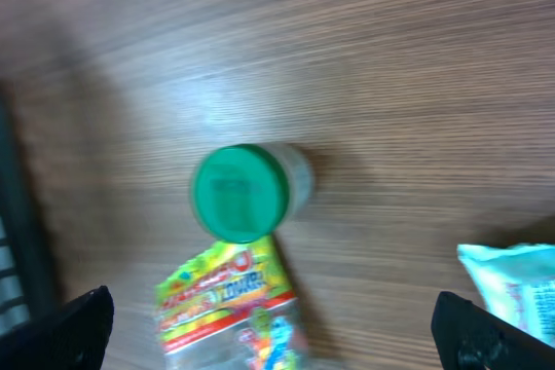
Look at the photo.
lateral gap from the jaws to the crinkled teal wipes packet = Right by 16.4 cm.
lateral move to align with the green lid = Left by 2.2 cm.
the crinkled teal wipes packet forward separation from the fingertips along the approach axis = 9.3 cm.
